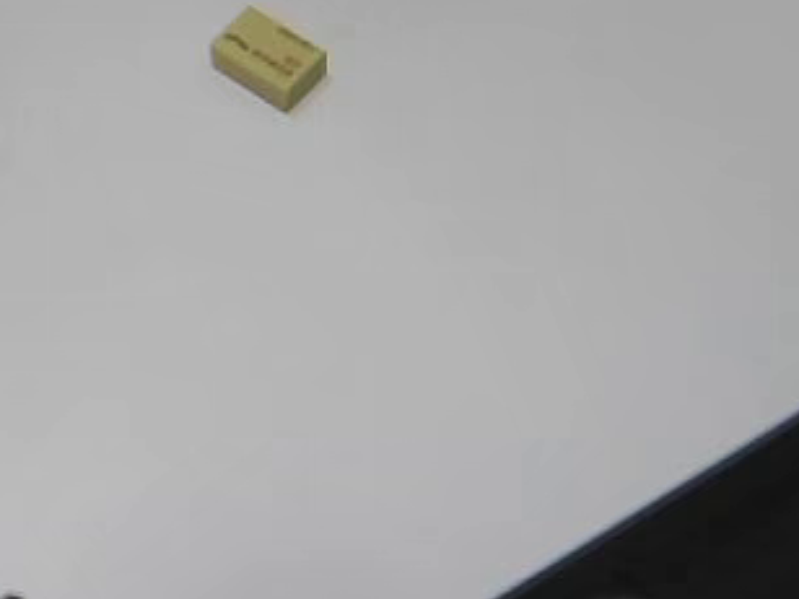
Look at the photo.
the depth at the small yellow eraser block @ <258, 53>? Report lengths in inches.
That's 15.8 in.
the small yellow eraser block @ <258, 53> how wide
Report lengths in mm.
Roughly 33 mm.
